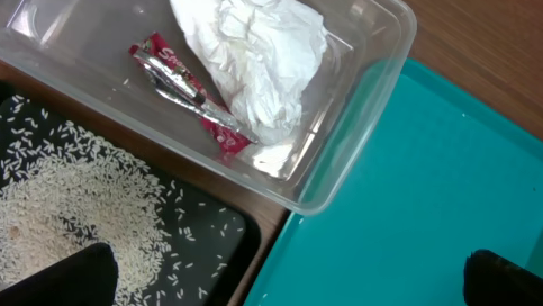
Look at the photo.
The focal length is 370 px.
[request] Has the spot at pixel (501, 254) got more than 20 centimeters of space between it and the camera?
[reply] Yes
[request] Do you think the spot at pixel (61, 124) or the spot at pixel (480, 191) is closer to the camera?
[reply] The spot at pixel (61, 124)
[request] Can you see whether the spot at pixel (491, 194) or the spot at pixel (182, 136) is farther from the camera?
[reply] The spot at pixel (491, 194)
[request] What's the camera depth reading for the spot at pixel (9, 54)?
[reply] 24.6 centimeters
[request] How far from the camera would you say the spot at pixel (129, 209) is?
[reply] 34.9 centimeters
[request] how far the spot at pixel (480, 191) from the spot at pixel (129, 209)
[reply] 37.4 centimeters
